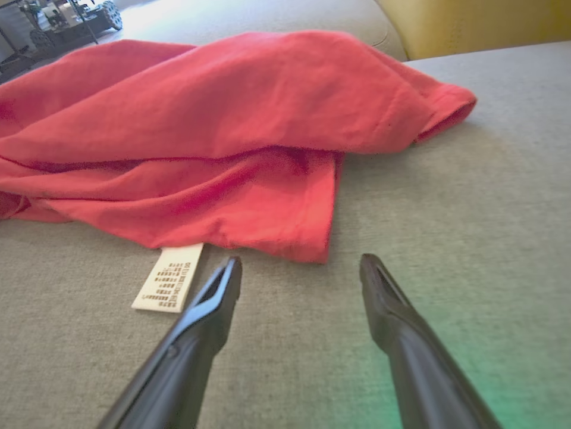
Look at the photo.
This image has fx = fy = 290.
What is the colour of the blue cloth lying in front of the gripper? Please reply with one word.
Red

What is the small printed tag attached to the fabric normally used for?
It normally provides information about the fabric, such as its care instructions.

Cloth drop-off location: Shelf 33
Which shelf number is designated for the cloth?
Shelf 33

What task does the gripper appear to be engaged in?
It appears to be approaching a piece of cloth, possibly to grasp or fold it.

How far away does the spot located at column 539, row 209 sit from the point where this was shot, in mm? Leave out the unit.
151

